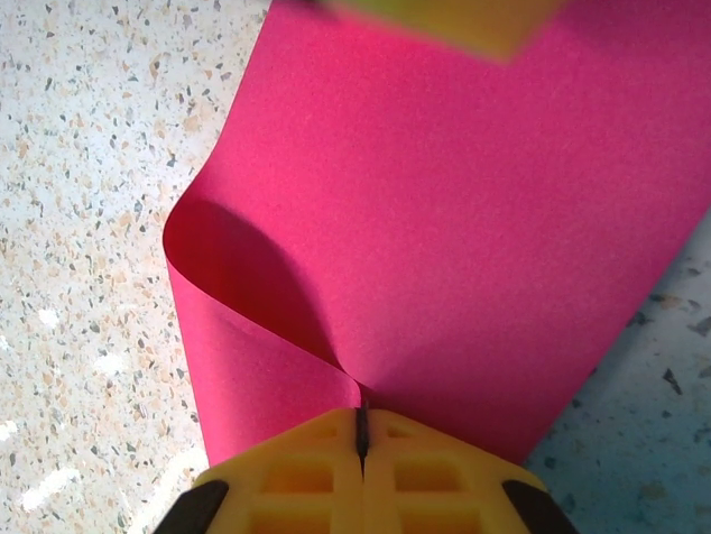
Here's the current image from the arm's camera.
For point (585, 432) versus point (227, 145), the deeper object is point (227, 145).
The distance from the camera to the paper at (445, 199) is 3.3 in.
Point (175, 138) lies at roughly 4.5 in from the camera.
